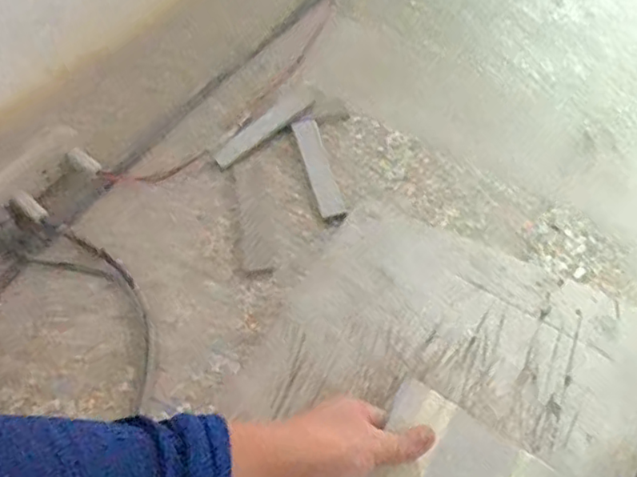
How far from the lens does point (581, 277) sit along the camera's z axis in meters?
0.627

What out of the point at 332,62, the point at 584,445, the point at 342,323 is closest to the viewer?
the point at 584,445

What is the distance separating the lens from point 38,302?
0.625 meters

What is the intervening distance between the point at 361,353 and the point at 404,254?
0.121 metres

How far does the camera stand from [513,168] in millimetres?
707

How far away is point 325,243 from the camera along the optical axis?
2.117ft

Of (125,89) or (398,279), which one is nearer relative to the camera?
(398,279)

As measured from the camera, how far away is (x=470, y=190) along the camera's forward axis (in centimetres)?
69.1

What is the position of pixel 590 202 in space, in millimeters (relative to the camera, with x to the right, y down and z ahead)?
(304, -41, 676)

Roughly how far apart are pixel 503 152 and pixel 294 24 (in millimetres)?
356

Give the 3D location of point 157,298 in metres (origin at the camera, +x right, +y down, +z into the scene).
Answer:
(-0.167, 0.063, 0.624)

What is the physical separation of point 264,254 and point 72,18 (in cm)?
44.5

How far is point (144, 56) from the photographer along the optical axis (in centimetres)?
83.2

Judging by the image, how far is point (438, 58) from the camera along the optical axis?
807 mm

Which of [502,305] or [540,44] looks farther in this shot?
[540,44]

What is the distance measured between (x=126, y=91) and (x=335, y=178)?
323mm

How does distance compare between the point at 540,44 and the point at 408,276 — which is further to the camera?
the point at 540,44

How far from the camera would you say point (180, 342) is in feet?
1.955

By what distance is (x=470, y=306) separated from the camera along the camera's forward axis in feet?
1.906

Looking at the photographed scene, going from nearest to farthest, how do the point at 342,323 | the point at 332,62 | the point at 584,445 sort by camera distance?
1. the point at 584,445
2. the point at 342,323
3. the point at 332,62

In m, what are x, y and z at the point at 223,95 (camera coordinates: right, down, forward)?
(-0.122, -0.183, 0.774)

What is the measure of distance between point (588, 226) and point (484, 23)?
0.349 metres

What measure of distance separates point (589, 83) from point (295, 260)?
458 millimetres
